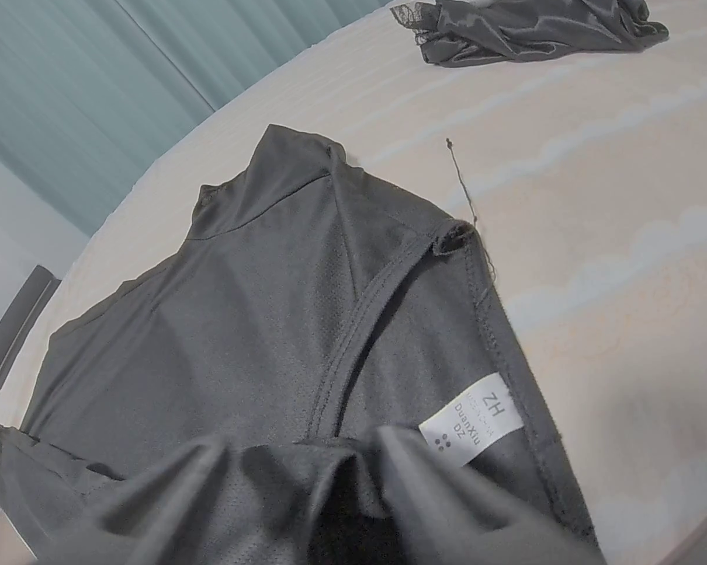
What depth would a depth sensor at the camera report for the spot at (190, 266)? Give it in cm.
24.1 centimetres from the camera.
How far does the spot at (317, 185) lie from the point of view of this shot? Give it in cm.
Close to 21.8 centimetres.
From the camera, how far is the spot at (108, 45)? Give it in cm.
About 96.9 centimetres.
Say whether the spot at (126, 408) is located less than 30 centimetres from the camera that shot this.
Yes.
From the camera, how far is the spot at (110, 362)? Give it in cm.
Its depth is about 21.7 centimetres.
Quick one: depth of the spot at (54, 135)? Give it in cm.
Roughly 122.5 centimetres from the viewpoint.
Let me know the depth of the spot at (407, 79). Give it in cm.
Roughly 29.2 centimetres.
How far apart are the spot at (108, 45) and the spot at (407, 79) in real space, point to point? Give it in cm.
~176.4 centimetres
